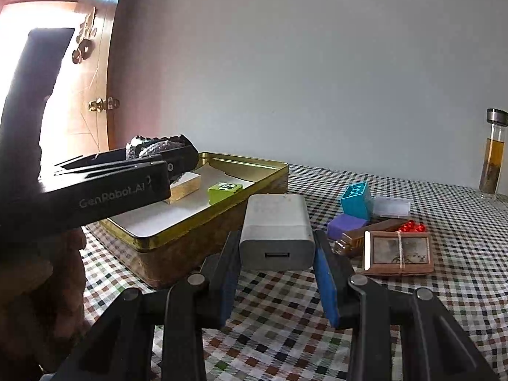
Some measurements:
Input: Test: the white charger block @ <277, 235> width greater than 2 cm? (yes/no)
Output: Yes.
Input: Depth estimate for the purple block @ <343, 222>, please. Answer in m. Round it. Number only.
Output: 0.25
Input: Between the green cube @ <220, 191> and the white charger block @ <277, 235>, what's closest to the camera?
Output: white charger block
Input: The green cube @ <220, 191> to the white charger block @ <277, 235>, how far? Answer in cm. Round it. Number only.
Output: 20
